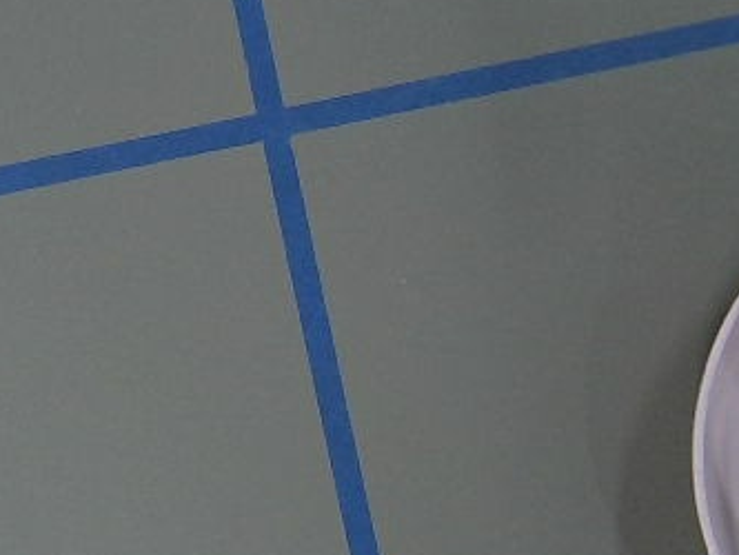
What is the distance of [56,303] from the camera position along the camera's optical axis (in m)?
0.356

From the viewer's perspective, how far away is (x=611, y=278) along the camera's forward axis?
14.95 inches

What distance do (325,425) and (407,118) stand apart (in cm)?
11.3

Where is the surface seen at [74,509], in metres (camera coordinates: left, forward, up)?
(0.104, 0.350, -0.082)

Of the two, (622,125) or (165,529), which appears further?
(622,125)

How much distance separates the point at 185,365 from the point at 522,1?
178 millimetres

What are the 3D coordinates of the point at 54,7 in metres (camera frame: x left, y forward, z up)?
(0.112, 0.365, 0.096)

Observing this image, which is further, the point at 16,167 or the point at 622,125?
the point at 622,125

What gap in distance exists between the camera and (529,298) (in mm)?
376

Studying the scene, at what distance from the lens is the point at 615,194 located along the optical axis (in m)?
0.382

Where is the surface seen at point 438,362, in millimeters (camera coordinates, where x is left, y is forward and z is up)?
(-24, 370, -31)

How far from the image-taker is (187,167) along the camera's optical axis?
1.200ft

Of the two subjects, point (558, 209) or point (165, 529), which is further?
point (558, 209)

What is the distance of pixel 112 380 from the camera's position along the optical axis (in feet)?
1.168

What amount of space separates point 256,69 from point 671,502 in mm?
214

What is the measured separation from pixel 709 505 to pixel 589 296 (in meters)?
0.082

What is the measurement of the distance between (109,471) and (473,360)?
135 millimetres

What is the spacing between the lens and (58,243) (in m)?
0.358

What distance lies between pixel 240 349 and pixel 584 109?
0.493 ft

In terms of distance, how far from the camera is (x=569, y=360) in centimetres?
37.5

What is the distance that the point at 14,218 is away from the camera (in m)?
0.357
